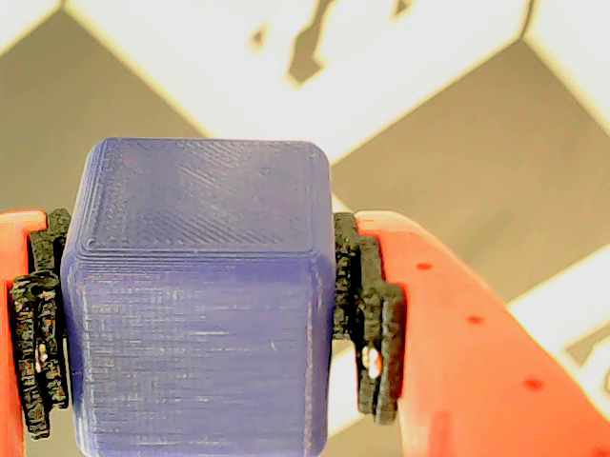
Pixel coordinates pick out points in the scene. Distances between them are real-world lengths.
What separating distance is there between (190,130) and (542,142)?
0.245 ft

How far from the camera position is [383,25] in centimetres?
12.0

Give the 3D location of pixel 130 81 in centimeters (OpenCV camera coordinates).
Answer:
(-3.9, -2.9, 12.2)

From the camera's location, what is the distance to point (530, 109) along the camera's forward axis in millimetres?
130

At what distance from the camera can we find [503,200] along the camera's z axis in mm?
138

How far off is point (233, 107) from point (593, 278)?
3.70 inches

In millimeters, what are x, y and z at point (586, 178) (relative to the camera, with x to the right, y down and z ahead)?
(58, -11, 137)

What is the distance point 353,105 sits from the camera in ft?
0.417

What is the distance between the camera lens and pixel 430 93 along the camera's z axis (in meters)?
0.127

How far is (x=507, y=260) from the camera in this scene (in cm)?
14.5

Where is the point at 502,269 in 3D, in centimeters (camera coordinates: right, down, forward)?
(4.1, 1.0, 14.6)

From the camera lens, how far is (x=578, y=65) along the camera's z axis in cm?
12.6

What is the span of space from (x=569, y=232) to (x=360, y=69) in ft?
0.205

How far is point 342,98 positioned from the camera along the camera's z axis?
0.126 m

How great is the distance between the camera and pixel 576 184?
0.451 feet

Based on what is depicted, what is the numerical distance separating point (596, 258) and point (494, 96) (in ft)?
0.161
